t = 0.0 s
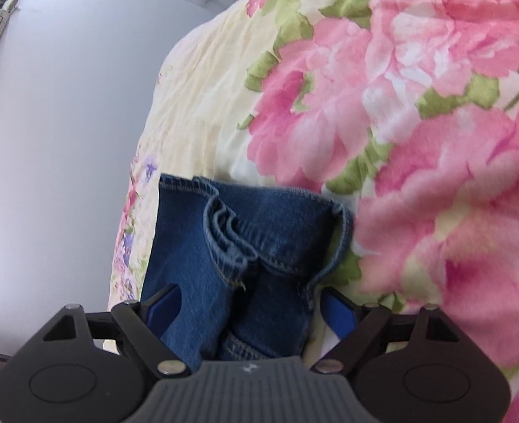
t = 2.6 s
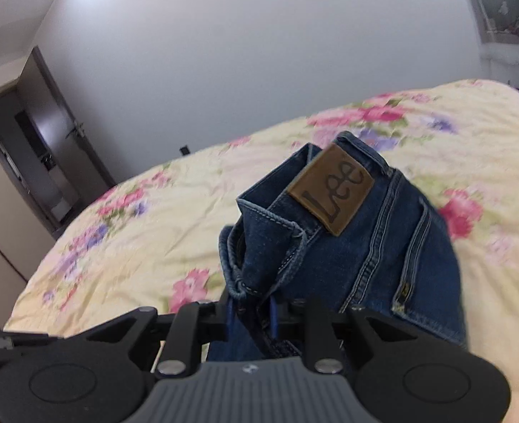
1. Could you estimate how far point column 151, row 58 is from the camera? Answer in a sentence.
Relative to the camera, point column 151, row 58 sits at a depth of 163.7 centimeters.
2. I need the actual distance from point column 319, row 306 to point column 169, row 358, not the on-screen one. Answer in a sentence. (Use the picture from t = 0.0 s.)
The vector from point column 319, row 306 to point column 169, row 358 has a length of 9.2 centimeters.
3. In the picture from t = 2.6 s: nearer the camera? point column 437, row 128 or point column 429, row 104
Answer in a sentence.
Of point column 437, row 128 and point column 429, row 104, the shallower in depth is point column 437, row 128.
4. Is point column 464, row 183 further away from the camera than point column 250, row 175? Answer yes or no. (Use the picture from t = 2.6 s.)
no
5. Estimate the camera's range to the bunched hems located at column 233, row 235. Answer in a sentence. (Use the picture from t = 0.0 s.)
The depth of the bunched hems located at column 233, row 235 is 14.2 centimeters.
